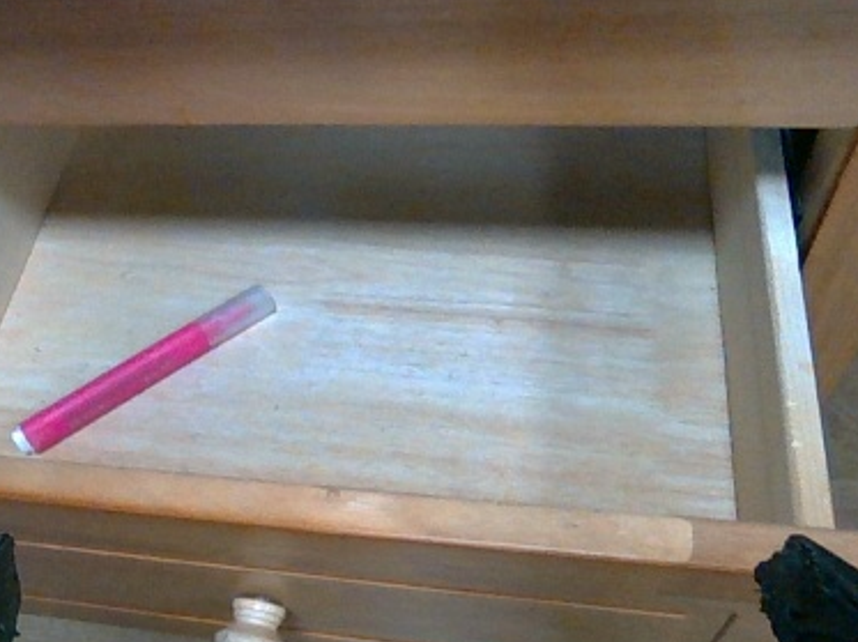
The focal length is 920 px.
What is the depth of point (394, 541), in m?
0.25
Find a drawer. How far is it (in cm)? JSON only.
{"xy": [514, 442], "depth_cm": 37.0}
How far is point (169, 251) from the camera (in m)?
0.45
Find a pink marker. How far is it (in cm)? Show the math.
Position in the image: (171, 353)
Edge pixels: (19, 445), (267, 295)
Size in pixels = sqrt((267 - 19)^2 + (445 - 295)^2) = 290 px
Real size ≈ 12.8 cm
Depth = focal length * real size / size in pixels = 920 * 12.8 / 290 = 40.6 cm
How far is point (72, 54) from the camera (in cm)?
31.7
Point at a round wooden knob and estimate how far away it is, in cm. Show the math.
Position in the image: (251, 640)
Edge pixels: (219, 630), (277, 630)
Size in pixels = 277 - 219 = 58 px
Real size ≈ 1.9 cm
Depth = focal length * real size / size in pixels = 920 * 1.9 / 58 = 30.1 cm
